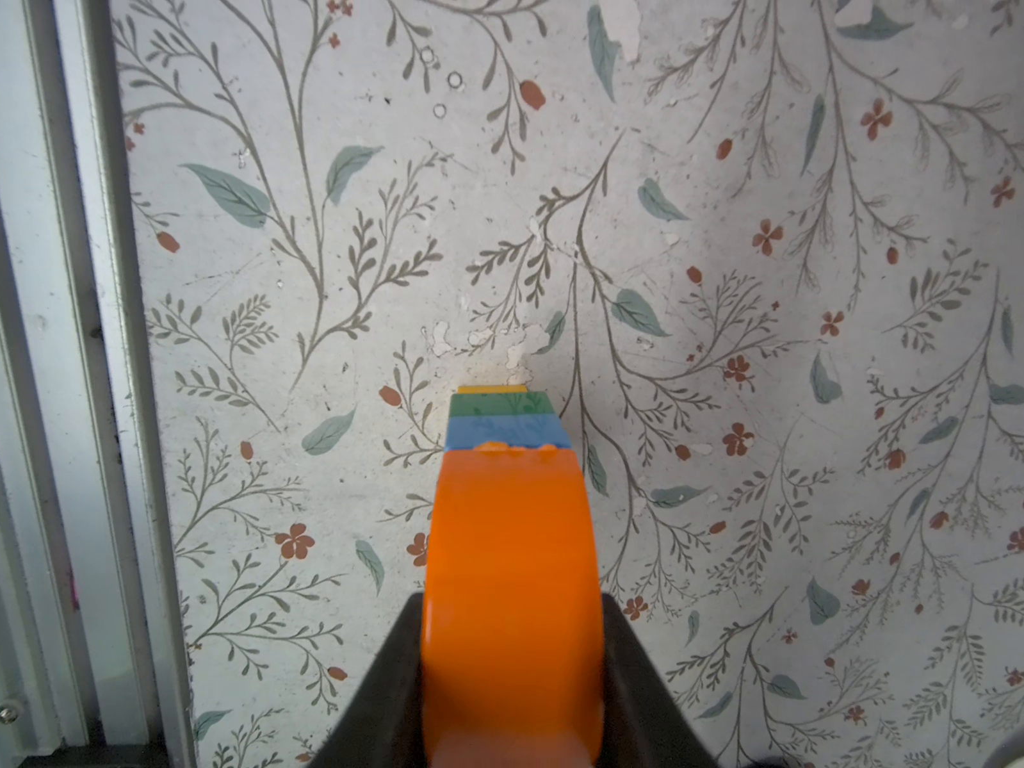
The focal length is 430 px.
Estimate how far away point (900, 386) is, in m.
0.22
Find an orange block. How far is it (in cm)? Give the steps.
Position in the image: (513, 646)
Edge pixels: (423, 607), (601, 607)
Size in the image = 601 - 423 = 178 px
Physical size: about 3.3 cm
Distance from the camera = focal length * physical size / size in the image = 430 * 3.3 / 178 = 8.0 cm
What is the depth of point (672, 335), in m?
0.20
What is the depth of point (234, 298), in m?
0.18
